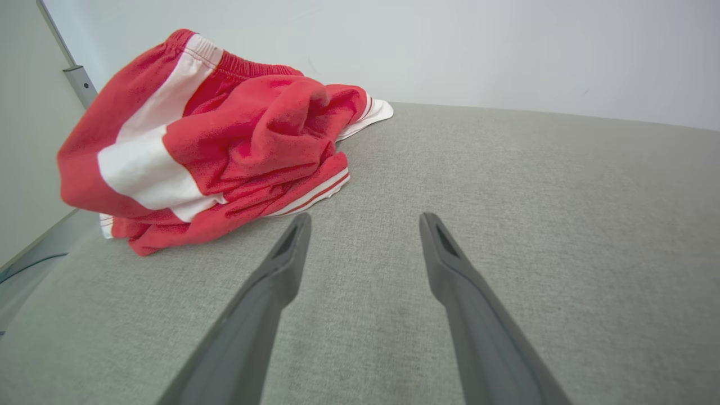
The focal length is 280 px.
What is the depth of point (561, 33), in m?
0.48
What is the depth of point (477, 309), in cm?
6.9
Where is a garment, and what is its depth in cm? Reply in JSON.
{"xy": [224, 140], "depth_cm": 17.7}
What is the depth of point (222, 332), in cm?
6.3
